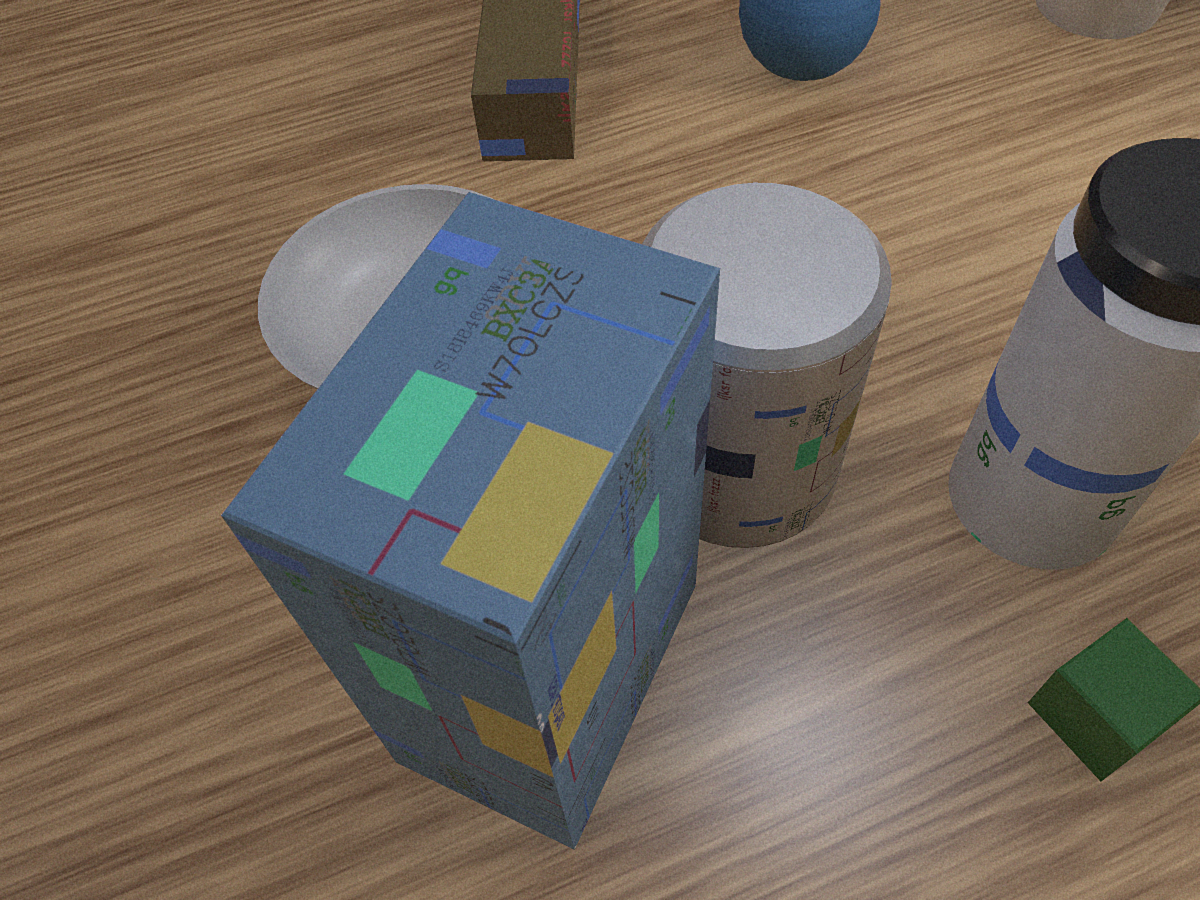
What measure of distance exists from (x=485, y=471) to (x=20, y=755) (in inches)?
9.39

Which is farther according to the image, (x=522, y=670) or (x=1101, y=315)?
(x=1101, y=315)

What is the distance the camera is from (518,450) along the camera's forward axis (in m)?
0.199

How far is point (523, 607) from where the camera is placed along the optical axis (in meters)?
0.180

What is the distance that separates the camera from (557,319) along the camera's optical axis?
21.7 cm

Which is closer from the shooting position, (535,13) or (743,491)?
(743,491)

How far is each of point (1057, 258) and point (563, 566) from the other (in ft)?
0.552

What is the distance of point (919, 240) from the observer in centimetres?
44.5

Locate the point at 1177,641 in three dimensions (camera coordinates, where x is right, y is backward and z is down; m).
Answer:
(0.193, -0.338, 0.064)

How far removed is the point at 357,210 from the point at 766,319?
0.746 ft

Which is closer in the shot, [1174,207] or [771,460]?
[1174,207]

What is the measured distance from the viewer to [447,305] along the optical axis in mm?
221

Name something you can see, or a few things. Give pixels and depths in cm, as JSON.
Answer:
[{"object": "box", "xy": [501, 504], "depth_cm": 19.2}, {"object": "cube", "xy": [1115, 698], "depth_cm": 29.8}]

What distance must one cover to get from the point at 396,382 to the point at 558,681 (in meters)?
0.072

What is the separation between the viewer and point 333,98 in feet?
1.701

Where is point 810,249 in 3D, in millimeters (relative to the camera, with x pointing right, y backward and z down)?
(61, -294, -58)

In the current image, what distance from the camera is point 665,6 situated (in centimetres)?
55.0

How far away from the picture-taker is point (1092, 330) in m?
0.262
